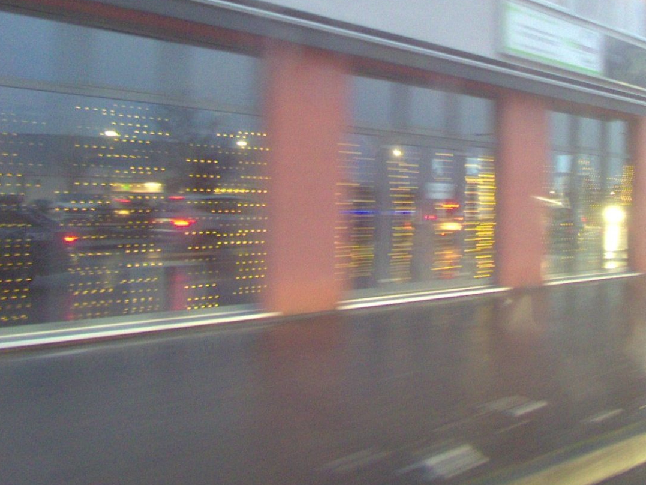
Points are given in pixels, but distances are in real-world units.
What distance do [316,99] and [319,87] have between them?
15cm

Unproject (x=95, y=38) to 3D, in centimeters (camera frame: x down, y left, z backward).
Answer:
(-180, 207, -548)

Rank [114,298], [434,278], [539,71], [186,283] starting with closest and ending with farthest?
[114,298]
[186,283]
[434,278]
[539,71]

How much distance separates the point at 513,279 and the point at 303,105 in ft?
14.1

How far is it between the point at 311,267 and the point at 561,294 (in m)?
3.94

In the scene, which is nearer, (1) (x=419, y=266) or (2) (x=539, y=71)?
(1) (x=419, y=266)

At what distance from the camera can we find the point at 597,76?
9.82 m

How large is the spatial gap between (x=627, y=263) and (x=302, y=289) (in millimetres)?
7643

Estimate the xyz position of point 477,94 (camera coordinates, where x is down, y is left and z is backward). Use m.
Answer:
(-2.42, -2.63, -9.87)

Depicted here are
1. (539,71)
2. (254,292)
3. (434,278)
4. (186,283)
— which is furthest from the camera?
(539,71)

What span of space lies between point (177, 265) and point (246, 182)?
1.20m

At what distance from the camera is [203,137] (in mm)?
11717

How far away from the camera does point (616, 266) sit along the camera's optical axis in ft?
35.5

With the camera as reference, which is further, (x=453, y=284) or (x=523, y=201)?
(x=523, y=201)

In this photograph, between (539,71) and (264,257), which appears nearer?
(264,257)

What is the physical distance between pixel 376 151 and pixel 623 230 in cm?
653

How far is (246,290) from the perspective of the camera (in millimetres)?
6618

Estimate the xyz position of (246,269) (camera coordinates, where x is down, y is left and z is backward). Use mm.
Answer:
(291, 860, -6904)

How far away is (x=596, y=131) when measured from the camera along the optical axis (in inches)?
400

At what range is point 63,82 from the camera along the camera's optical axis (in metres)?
5.44

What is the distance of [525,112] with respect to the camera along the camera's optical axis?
28.9 ft

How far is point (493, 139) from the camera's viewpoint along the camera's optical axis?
343 inches

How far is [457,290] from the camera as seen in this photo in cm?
841
